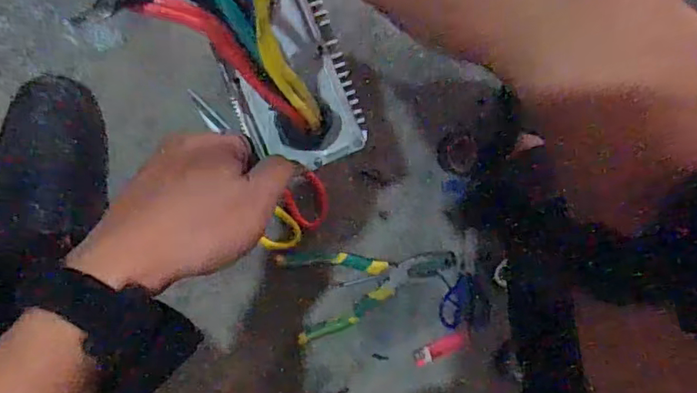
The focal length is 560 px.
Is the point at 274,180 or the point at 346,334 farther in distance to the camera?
the point at 346,334

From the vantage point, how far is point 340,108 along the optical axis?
0.365 metres

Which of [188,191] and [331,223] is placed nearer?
[188,191]

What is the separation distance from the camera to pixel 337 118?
0.364 metres

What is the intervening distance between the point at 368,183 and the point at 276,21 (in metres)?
0.390

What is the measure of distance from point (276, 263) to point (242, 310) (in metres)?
0.075

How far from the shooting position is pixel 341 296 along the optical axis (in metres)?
0.726

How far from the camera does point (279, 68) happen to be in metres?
0.290

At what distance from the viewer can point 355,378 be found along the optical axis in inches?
28.74

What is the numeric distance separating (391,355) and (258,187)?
494 mm

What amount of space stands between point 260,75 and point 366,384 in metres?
0.548

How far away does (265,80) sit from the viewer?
287 mm

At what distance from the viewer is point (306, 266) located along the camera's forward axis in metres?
0.707

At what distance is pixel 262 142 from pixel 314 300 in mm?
400

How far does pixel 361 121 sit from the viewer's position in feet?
1.225

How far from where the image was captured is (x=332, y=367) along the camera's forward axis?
2.378 ft

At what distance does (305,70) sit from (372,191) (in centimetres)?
37.7

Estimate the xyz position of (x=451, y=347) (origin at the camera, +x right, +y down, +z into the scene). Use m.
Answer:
(0.135, 0.198, 0.732)

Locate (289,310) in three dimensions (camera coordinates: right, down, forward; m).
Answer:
(-0.075, 0.146, 0.711)

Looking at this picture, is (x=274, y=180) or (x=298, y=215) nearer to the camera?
(x=274, y=180)

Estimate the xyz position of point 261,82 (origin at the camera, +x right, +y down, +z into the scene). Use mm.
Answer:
(-45, -59, 286)
